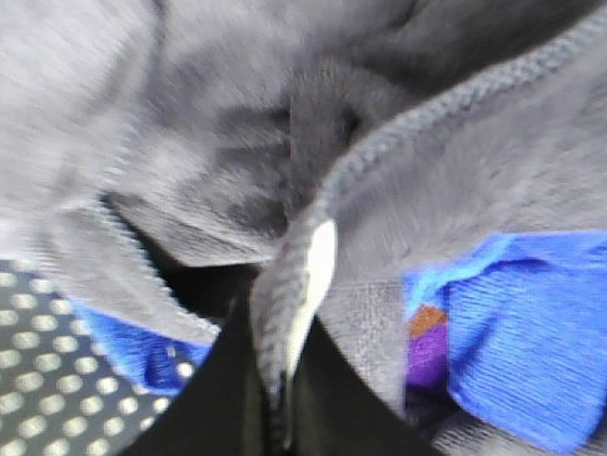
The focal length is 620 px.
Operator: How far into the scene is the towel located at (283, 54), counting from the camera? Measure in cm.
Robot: 16.5 cm
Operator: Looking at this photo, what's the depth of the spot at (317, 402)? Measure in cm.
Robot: 8.2 cm
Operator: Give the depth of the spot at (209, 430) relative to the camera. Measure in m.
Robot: 0.075 m
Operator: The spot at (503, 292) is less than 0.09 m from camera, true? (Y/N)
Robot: N
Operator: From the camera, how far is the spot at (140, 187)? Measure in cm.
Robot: 18.5 cm
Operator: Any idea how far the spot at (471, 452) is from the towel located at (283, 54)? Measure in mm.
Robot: 152 mm
